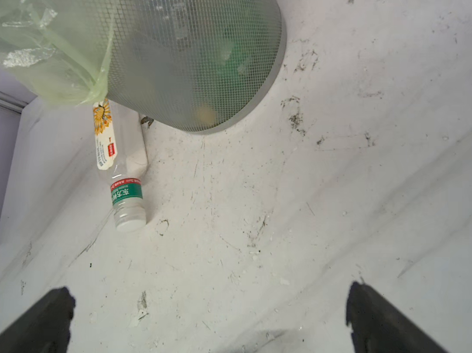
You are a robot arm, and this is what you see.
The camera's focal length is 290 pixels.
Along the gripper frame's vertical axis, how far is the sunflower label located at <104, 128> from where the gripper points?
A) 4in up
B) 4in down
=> B
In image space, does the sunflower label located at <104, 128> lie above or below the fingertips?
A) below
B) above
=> B
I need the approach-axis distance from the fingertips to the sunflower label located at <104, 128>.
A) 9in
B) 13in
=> B
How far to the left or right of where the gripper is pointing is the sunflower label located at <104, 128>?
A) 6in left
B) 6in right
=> A
